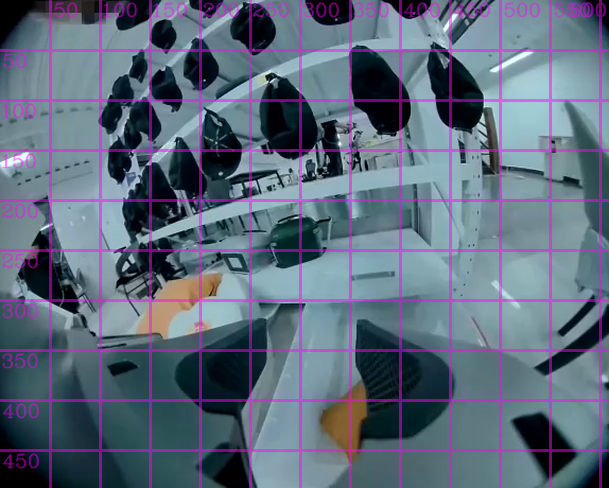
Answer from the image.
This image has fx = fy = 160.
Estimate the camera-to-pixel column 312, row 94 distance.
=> 53.2 centimeters.
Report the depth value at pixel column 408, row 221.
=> 97.8 centimeters.
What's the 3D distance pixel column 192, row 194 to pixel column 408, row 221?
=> 125.0 centimeters.
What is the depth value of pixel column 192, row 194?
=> 57.7 centimeters.
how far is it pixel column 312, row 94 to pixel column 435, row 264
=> 90.0 centimeters.
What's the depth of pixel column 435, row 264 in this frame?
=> 55.5 centimeters.
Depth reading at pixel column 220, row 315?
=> 40.4 centimeters.
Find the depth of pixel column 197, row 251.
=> 121.4 centimeters.
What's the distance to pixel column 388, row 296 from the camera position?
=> 54.1 centimeters.
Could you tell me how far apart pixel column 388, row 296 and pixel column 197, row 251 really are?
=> 139.7 centimeters.
